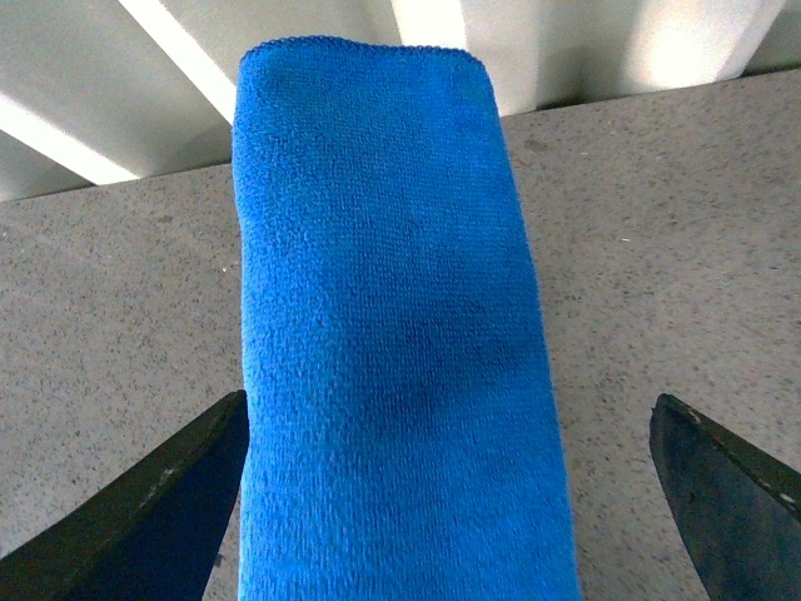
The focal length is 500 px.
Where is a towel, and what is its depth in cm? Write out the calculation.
Location: (389, 338)
Edges: (242, 321), (541, 317)
Size in the image = √((541 − 242)² + (321 − 317)²) = 299 px
True size ≈ 10.6 cm
Distance = focal length × true size / size in the image = 500 × 10.6 / 299 = 17.7 cm
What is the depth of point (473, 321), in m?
0.174
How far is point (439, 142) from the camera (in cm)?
19.4
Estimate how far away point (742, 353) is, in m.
0.270
